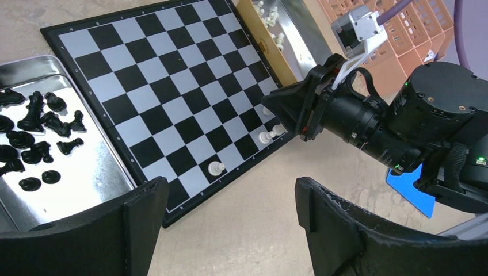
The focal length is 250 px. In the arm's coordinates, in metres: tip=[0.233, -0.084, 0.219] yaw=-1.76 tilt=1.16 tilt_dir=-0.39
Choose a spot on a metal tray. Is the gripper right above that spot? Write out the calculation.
Metal tray: pixel (95, 180)
Going straight down, the gripper lands at: (177, 198)
Offset right in the picture ≈ -0.095 m
Offset up in the picture ≈ 0.017 m
Picture right, in the arm's axes = (cos(yaw), sin(yaw)) = (cos(-1.76), sin(-1.76)) = (-0.188, -0.982)
Picture up, in the arm's axes = (-sin(yaw), cos(yaw)) = (0.982, -0.188)
Move = offset right × picture right + offset up × picture up = -0.095 × (-0.188, -0.982) + 0.017 × (0.982, -0.188) = (0.035, 0.090) m
Goal = tip + move = (0.233, -0.084) + (0.035, 0.090) = (0.268, 0.006) m
Length of the move = √(0.035² + 0.090²) = 0.097 m
Lined up (within 0.02 m)? 0.097 ≥ 0.02, so no
